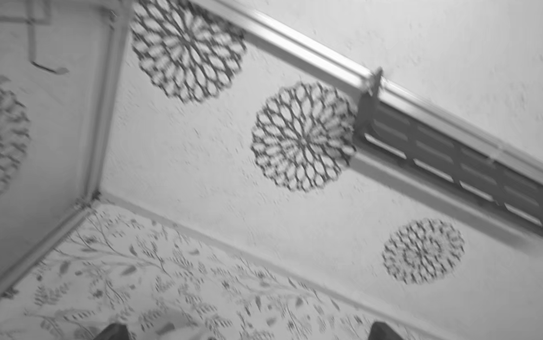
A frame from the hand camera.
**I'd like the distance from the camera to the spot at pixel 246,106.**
Its depth is about 505mm.

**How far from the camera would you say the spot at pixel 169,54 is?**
The depth is 473mm.

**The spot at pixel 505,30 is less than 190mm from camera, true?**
Nope

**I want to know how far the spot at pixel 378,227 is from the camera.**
It's roughly 597mm from the lens.

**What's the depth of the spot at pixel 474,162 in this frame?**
477mm or so.

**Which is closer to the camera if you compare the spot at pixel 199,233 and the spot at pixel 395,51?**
Should be the spot at pixel 395,51.

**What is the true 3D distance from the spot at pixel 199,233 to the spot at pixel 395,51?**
Estimated: 482mm.

